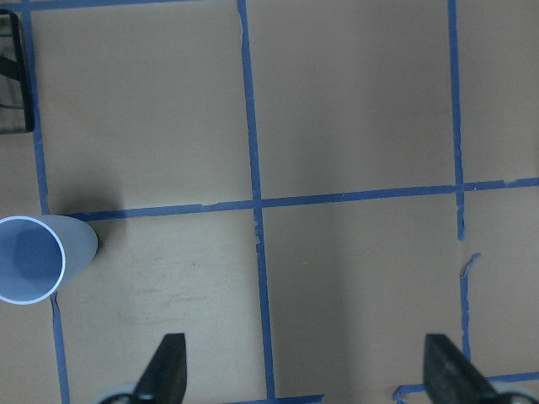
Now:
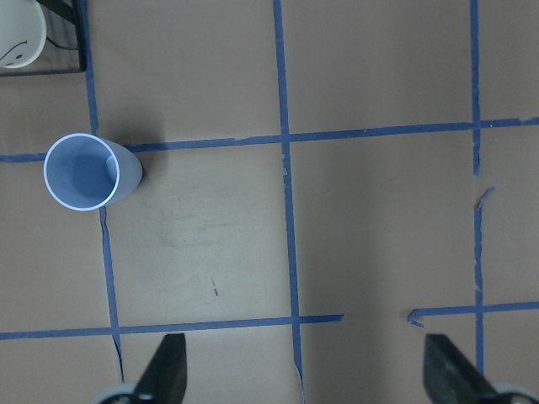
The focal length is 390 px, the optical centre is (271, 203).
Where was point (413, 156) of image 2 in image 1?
[395, 221]
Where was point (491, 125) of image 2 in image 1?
[475, 188]
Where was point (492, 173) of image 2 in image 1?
[477, 238]
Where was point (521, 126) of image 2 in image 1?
[506, 189]
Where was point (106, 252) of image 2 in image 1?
[57, 333]
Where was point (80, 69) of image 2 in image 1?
[26, 129]
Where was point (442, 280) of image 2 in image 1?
hidden
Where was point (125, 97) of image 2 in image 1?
[78, 160]
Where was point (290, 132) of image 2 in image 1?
[263, 197]
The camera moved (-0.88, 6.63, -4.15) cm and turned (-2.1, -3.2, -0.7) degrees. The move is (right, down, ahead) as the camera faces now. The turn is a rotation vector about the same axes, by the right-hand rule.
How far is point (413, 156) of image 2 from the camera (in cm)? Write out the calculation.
Same point in image 1: (395, 221)
Lens distortion: small
Corrected for the turn = (395, 221) rotated by (2.1, 3.2, 0.7) degrees = (419, 209)
Disparity in y = 209 − 156 = 53 px
Pixels from centre = 209 − 203 = 6 px
Depth = (focal length × move down − pixels from centre × move ahead) ÷ disparity = (390 × 6.63 − 6 × (-4.15)) ÷ 53 = (2585.7 − (-24.9)) ÷ 53 = 2610.6 ÷ 53 = 49.3 cm
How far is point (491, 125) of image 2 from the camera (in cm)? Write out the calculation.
Same point in image 1: (475, 188)
Lens distortion: small
Corrected for the turn = (475, 188) rotated by (2.1, 3.2, 0.7) degrees = (504, 176)
Disparity in y = 176 − 125 = 51 px
Pixels from centre = 176 − 203 = -27 px
Depth = (focal length × move down − pixels from centre × move ahead) ÷ disparity = (390 × 6.63 − (-27) × (-4.15)) ÷ 51 = (2585.7 − 112.05) ÷ 51 = 2473.65 ÷ 51 = 48.5 cm
